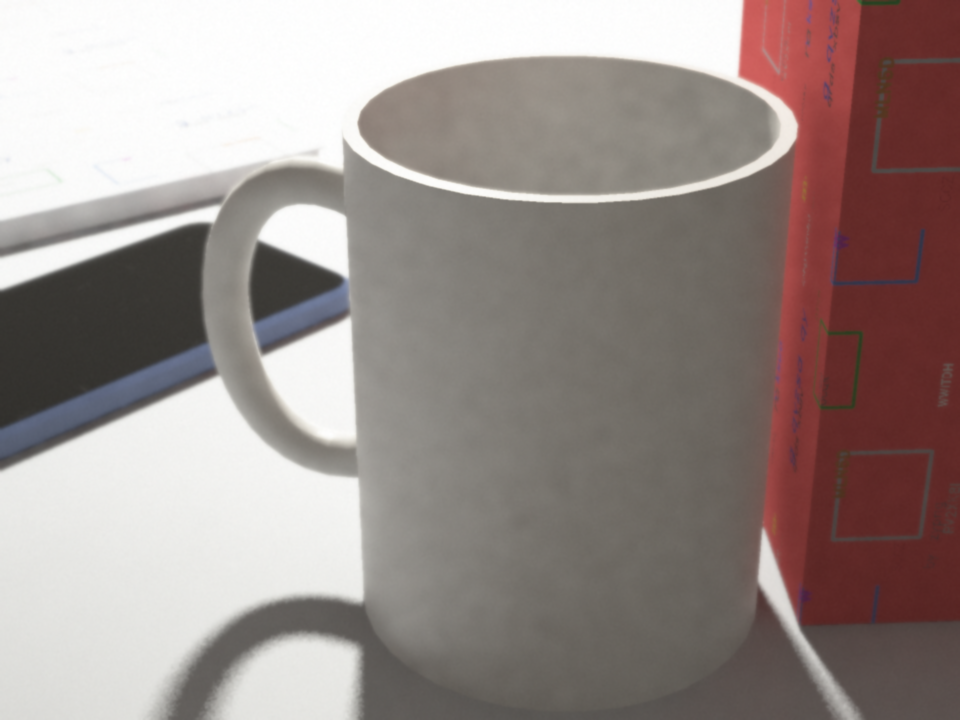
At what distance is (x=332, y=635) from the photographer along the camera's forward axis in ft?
1.134

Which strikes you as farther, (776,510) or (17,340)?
(17,340)

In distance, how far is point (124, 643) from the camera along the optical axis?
1.127ft

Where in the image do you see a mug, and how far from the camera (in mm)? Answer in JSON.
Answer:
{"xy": [543, 363], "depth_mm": 288}

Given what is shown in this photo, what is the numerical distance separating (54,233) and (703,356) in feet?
0.989

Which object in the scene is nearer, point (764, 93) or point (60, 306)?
point (764, 93)

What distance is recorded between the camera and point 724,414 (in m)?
0.304

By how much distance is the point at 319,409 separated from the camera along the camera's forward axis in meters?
0.432

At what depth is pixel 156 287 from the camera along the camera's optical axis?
481 mm

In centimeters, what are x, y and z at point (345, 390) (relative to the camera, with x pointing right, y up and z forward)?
(-3.6, -0.8, 44.1)

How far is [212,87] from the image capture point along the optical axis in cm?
63.7

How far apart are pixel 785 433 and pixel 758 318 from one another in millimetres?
58

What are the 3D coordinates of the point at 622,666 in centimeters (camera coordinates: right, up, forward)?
(2.8, -6.0, 31.9)

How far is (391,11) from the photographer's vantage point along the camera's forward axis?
773 millimetres

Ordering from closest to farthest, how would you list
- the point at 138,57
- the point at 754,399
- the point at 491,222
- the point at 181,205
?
the point at 491,222, the point at 754,399, the point at 181,205, the point at 138,57

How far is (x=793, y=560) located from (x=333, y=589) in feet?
0.327

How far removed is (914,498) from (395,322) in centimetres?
11.4

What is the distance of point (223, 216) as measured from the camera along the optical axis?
339mm
